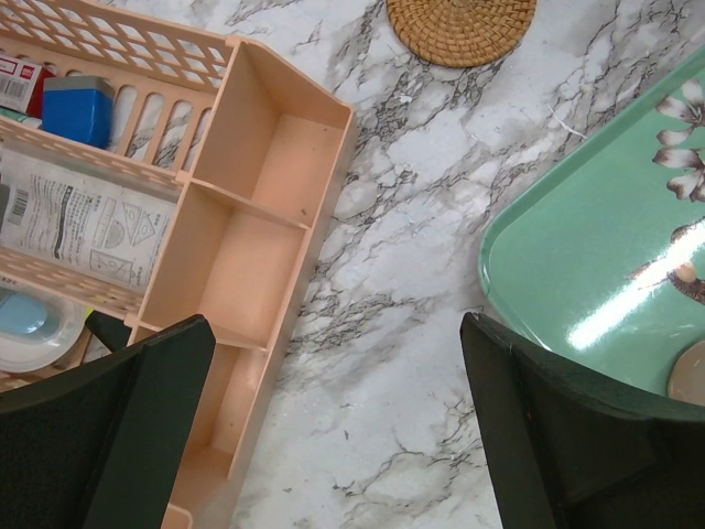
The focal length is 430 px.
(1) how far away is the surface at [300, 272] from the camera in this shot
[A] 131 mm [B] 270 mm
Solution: B
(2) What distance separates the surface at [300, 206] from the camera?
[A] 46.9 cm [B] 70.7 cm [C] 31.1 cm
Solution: C
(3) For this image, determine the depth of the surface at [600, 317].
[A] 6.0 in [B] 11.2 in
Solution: B
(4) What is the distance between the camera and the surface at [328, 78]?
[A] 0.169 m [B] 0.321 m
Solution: B
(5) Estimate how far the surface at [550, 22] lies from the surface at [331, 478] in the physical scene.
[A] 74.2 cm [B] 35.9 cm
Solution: B
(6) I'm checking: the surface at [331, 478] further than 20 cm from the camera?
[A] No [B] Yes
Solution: B
